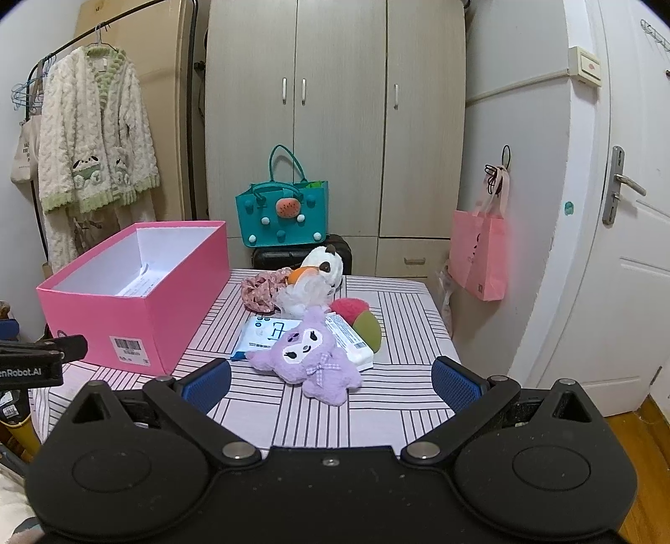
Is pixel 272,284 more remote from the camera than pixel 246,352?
Yes.
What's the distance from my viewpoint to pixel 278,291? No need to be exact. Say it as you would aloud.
Eighteen inches.
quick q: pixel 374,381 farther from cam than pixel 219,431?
Yes.
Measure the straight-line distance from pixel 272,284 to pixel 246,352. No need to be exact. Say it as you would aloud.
Six inches.
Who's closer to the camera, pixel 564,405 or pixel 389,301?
Pixel 564,405.
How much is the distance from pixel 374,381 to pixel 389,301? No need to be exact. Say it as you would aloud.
Eight inches.
